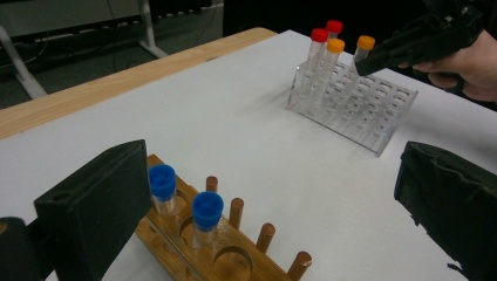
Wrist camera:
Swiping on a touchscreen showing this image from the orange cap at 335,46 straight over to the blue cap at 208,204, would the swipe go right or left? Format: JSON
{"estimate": "left"}
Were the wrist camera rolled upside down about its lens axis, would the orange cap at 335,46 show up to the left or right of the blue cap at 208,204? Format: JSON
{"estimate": "left"}
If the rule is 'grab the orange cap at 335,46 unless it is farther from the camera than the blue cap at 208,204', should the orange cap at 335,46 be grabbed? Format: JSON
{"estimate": "no"}
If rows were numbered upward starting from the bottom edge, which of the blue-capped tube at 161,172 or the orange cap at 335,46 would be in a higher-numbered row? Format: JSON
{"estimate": "the orange cap"}
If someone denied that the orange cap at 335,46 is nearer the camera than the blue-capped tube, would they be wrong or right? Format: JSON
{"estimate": "right"}
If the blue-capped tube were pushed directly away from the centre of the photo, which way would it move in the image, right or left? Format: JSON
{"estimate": "left"}
